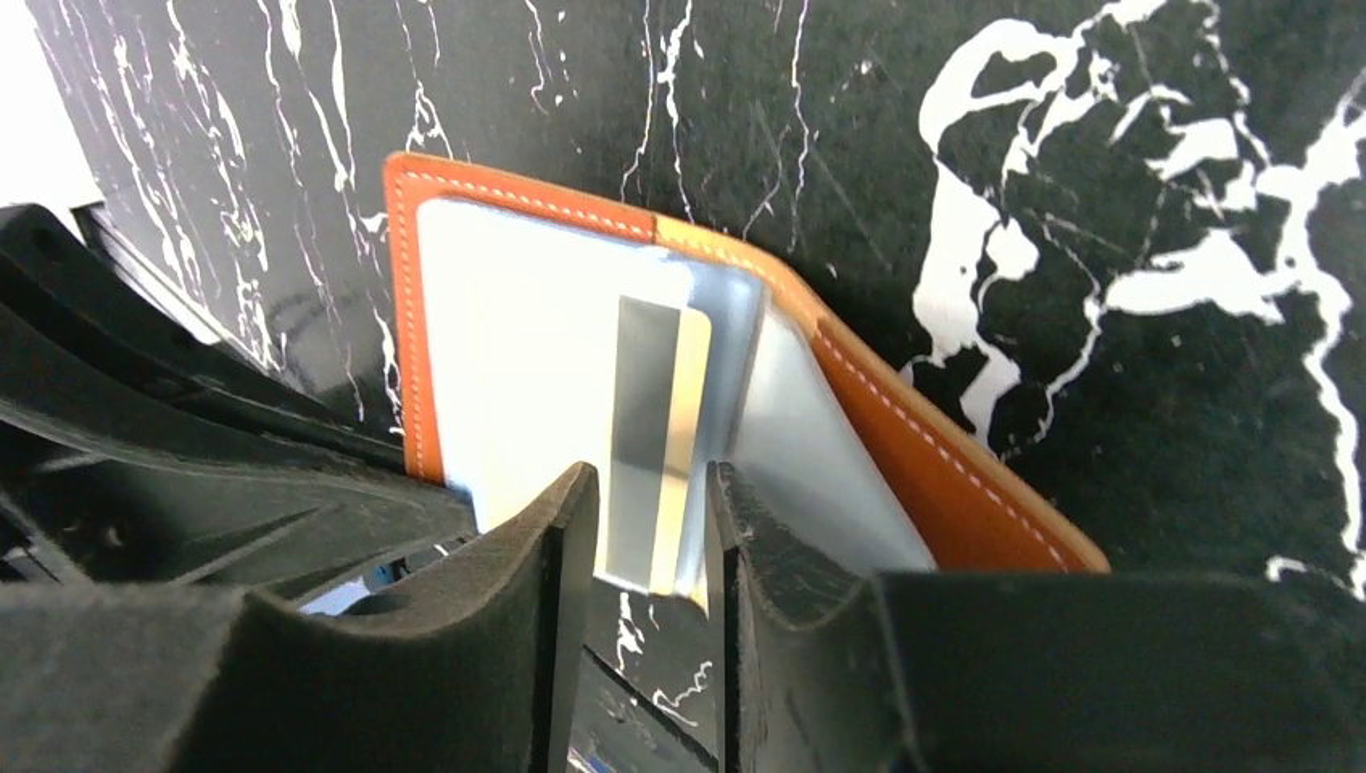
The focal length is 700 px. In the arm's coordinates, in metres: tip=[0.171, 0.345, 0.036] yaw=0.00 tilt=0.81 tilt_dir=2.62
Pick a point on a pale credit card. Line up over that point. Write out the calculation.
Pale credit card: pixel (662, 401)
Spot straight below the gripper: (659, 468)
Error right in the picture ≈ 0.002 m
Error up in the picture ≈ 0.017 m
Picture right, in the arm's axes = (cos(yaw), sin(yaw)) = (cos(0.00), sin(0.00)) = (1.000, 0.000)
Picture up, in the arm's axes = (-sin(yaw), cos(yaw)) = (0.000, 1.000)
Move = error right * picture right + error up * picture up = 0.002 * (1.000, 0.000) + 0.017 * (0.000, 1.000) = (0.002, 0.017) m
Goal = tip + move = (0.171, 0.345) + (0.002, 0.017) = (0.173, 0.362) m
Distance to move = sqrt(0.002^2 + 0.017^2) = 0.017 m
Lined up already (within 0.02 m)? 0.017 < 0.02, so yes
